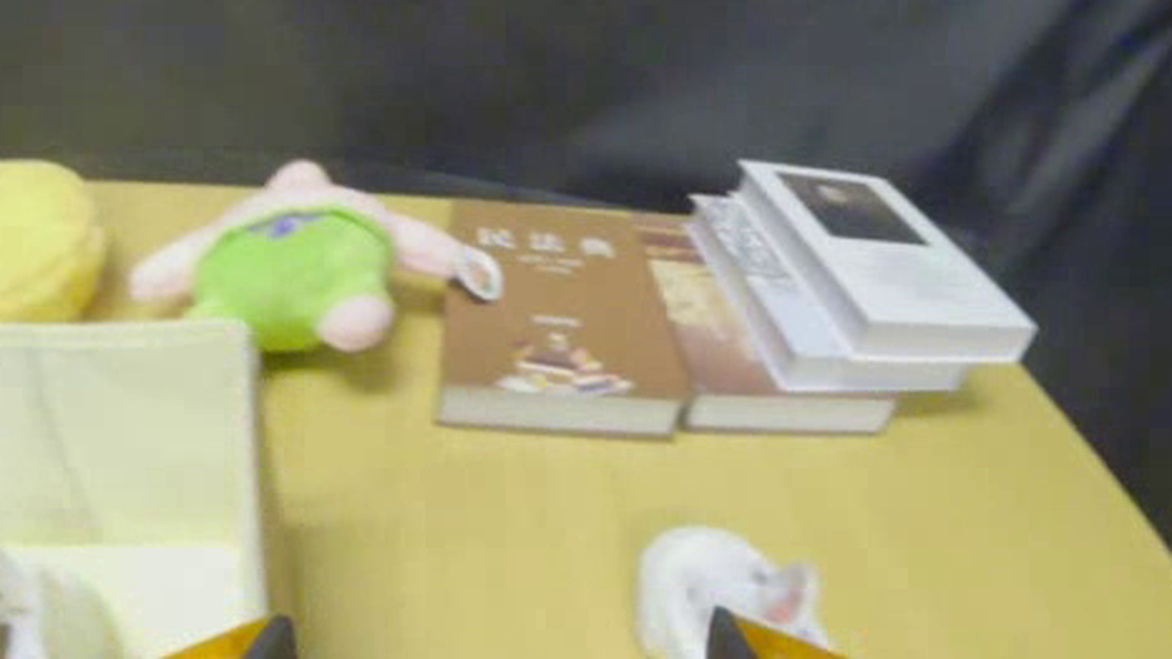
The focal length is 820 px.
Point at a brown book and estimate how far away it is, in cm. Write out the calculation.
Pixel: (557, 358)
Endpoints: (443, 311), (666, 324)
Apparent size = sqrt((666 - 443)^2 + (324 - 311)^2) = 223 px
Real size ≈ 16.3 cm
Distance = focal length * real size / apparent size = 820 * 16.3 / 223 = 59.9 cm
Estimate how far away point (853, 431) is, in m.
0.566
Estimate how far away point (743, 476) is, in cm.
52.0
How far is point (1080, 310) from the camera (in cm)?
99.8
